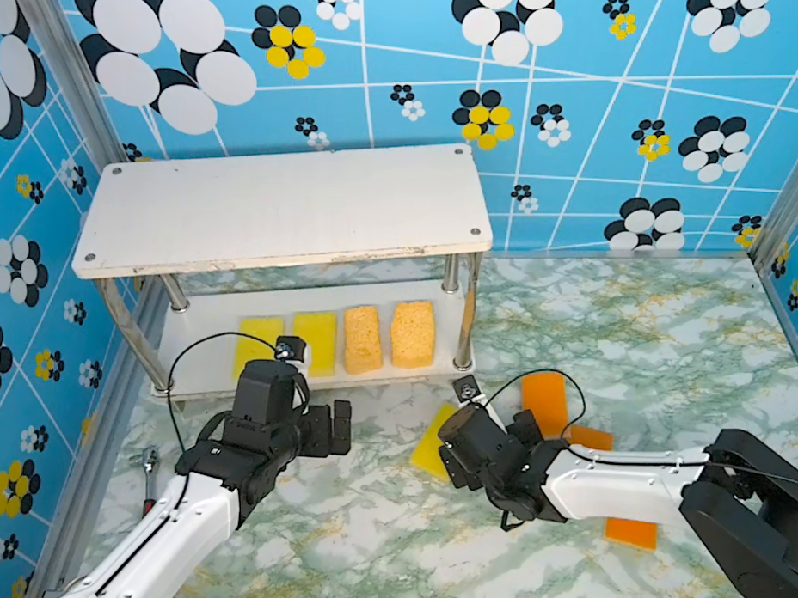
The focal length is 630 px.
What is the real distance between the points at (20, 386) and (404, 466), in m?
0.548
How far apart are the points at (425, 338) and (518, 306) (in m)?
0.242
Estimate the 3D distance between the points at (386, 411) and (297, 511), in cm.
20.4
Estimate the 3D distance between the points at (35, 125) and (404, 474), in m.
0.732
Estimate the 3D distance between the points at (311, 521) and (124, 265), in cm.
43.3
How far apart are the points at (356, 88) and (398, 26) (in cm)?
12.1
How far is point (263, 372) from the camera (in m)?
0.663
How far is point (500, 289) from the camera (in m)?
1.178
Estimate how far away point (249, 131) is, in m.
1.062
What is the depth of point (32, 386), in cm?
89.1
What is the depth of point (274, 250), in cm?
75.5
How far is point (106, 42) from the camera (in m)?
0.943
